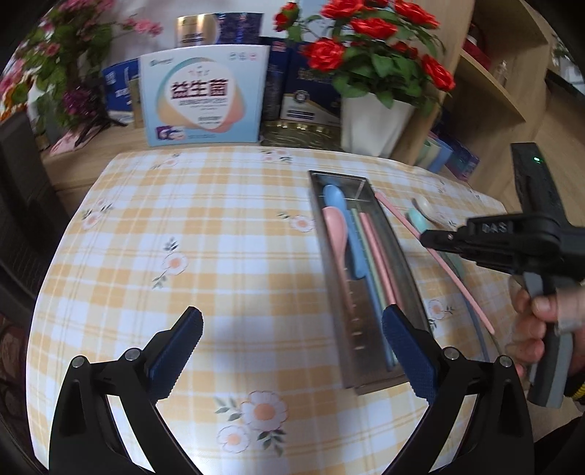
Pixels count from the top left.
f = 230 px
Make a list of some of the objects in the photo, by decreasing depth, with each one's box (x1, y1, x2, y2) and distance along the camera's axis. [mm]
- white flower pot: [341, 93, 415, 158], 418 mm
- light blue box: [140, 45, 269, 146], 377 mm
- pink spoon: [322, 206, 353, 315], 284 mm

